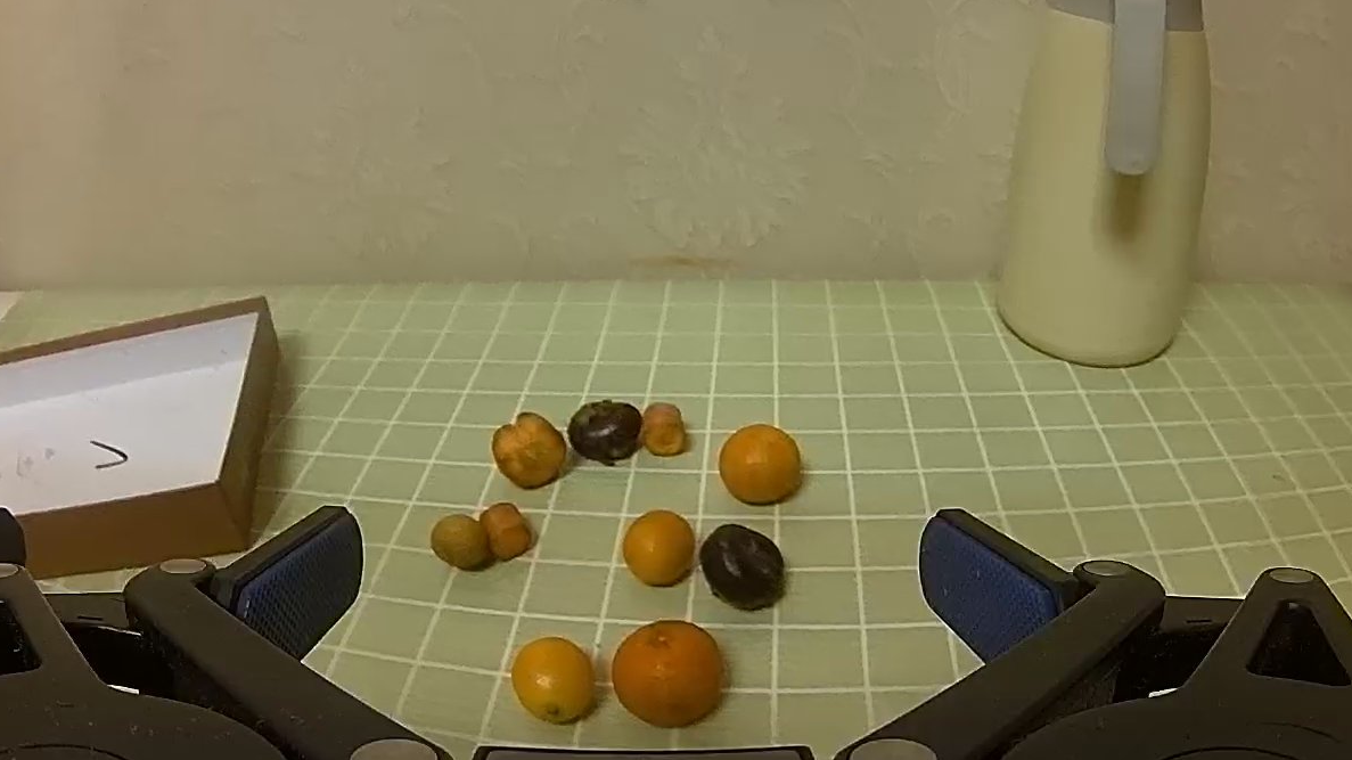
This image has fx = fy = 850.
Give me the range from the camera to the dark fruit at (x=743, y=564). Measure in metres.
about 0.342 m
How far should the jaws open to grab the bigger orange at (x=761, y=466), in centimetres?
about 4.0 cm
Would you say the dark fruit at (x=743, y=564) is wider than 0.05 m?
no
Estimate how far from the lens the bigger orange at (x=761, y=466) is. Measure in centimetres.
about 39.7 cm
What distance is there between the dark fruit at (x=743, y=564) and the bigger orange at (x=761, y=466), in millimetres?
about 64 mm
